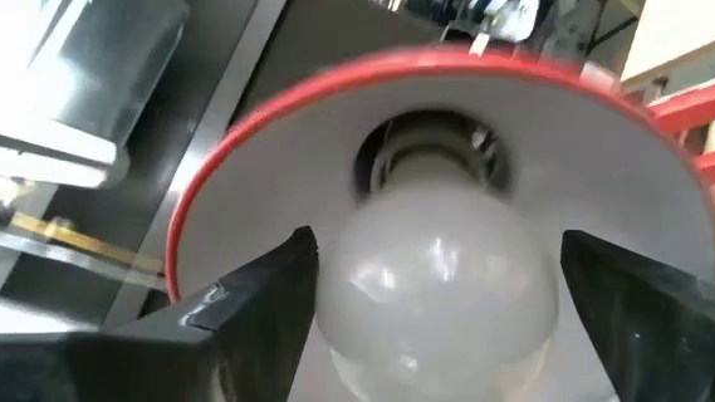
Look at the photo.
Q: how far left-right is the white lightbulb @ x=435, y=283 relative to the hand
A: Left: 0.004 m.
Q: Could you estimate how far the white lightbulb @ x=435, y=283 is from the camera?
A: 0.096 m.
